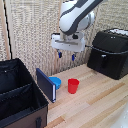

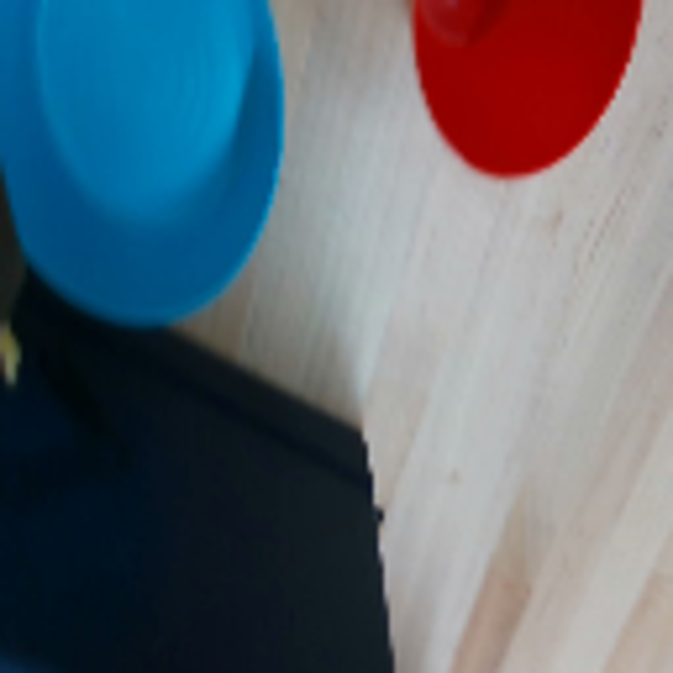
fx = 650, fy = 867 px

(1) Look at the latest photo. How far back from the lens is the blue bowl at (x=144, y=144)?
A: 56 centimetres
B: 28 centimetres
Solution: B
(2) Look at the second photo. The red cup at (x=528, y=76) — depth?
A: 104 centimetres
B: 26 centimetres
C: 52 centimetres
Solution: B
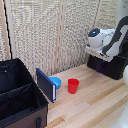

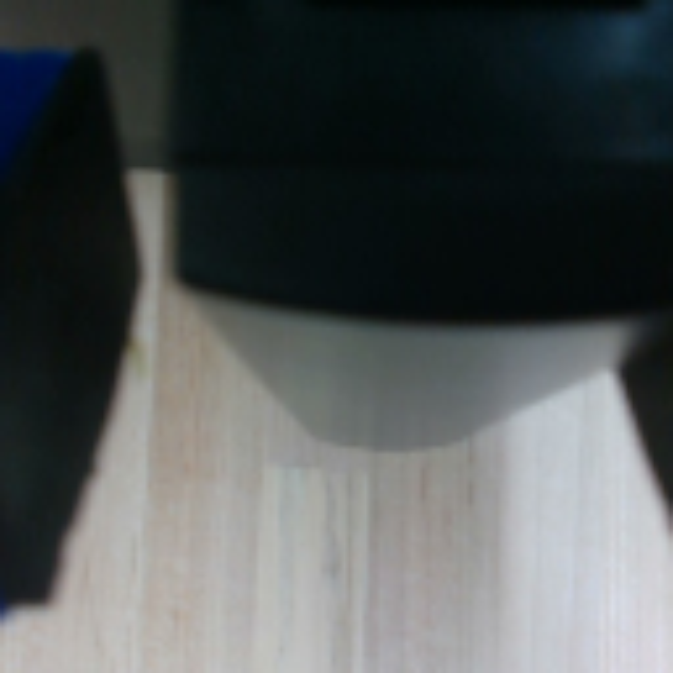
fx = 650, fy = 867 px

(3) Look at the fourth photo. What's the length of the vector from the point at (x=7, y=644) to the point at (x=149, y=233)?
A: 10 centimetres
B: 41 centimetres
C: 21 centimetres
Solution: A
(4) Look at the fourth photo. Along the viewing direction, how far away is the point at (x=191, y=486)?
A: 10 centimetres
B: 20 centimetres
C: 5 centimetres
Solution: B
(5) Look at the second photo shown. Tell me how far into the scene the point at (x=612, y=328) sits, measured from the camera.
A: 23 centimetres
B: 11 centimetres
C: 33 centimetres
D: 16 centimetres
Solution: C
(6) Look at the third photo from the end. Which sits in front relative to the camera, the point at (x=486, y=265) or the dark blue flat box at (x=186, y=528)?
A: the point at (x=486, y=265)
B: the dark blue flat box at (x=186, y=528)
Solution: B
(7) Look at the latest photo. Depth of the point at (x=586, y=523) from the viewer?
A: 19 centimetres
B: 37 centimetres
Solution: A
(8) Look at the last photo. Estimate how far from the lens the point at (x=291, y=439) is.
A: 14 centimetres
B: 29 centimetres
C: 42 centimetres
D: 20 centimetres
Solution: D
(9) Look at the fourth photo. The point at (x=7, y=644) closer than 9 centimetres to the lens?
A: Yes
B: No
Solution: B
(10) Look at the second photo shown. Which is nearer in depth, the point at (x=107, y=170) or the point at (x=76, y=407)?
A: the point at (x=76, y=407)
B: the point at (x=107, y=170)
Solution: A
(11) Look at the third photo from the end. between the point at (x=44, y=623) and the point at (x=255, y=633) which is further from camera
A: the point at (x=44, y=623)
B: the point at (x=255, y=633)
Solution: B
